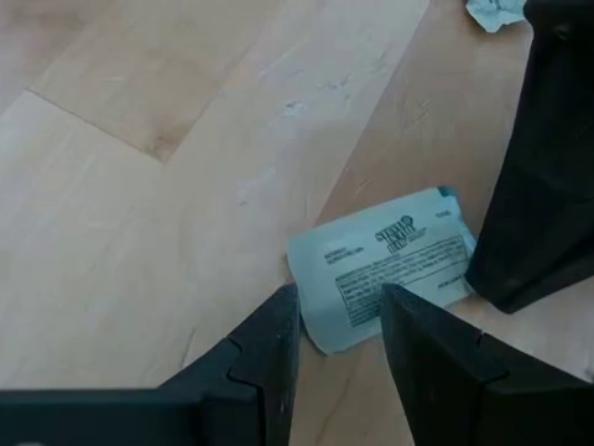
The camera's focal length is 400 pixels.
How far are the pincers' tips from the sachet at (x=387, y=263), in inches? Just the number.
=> 0.7
